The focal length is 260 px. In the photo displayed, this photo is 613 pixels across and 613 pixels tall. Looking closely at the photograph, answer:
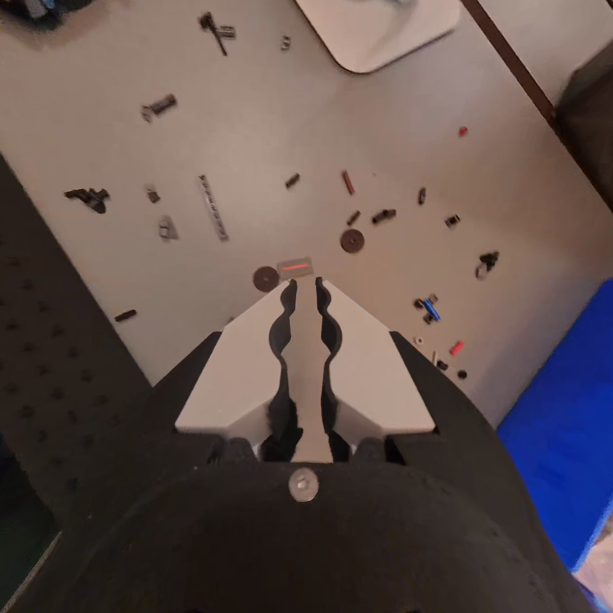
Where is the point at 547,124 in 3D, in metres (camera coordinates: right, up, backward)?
(0.274, 0.208, -0.293)

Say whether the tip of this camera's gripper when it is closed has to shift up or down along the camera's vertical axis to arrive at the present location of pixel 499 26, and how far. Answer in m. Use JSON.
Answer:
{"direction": "up", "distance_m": 0.312}

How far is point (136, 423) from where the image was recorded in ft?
0.210

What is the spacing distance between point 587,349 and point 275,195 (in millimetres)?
323

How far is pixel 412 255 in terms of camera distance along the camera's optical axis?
26.1 centimetres

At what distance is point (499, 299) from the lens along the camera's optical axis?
0.869ft

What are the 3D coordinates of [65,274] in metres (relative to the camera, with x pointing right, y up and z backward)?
(-0.202, 0.027, -0.216)

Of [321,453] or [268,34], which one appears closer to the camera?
[321,453]

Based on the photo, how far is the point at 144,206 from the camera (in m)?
0.239

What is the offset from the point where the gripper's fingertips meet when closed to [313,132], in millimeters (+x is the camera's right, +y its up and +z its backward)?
(7, 163, -111)

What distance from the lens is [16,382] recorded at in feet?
0.640

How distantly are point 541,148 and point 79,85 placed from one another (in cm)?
48.3

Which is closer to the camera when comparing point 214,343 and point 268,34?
point 214,343

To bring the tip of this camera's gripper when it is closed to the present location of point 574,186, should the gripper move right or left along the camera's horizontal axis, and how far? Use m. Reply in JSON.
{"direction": "right", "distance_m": 0.300}

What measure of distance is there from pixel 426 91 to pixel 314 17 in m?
0.142

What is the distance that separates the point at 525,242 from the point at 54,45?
507 mm

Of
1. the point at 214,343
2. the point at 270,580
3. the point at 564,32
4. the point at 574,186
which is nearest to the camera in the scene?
the point at 270,580

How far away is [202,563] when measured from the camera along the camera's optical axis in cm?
4.0

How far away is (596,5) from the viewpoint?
1.043ft

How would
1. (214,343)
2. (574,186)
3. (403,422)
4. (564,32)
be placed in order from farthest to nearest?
(564,32) > (574,186) > (214,343) > (403,422)

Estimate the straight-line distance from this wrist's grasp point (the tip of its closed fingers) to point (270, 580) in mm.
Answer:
127

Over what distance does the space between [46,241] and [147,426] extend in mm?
253

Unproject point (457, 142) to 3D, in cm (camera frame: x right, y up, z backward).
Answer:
(16.4, 17.8, -27.9)

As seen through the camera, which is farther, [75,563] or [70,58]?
[70,58]

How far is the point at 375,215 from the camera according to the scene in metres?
0.255

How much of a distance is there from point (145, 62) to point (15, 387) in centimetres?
31.2

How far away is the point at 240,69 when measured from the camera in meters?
0.262
